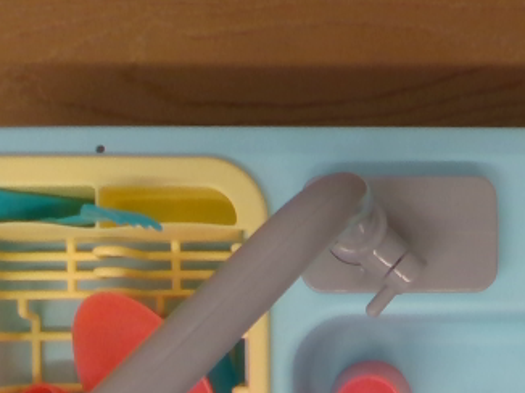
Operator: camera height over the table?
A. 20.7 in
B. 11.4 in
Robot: A.
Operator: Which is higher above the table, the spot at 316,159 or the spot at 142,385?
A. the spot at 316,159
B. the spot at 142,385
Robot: B.
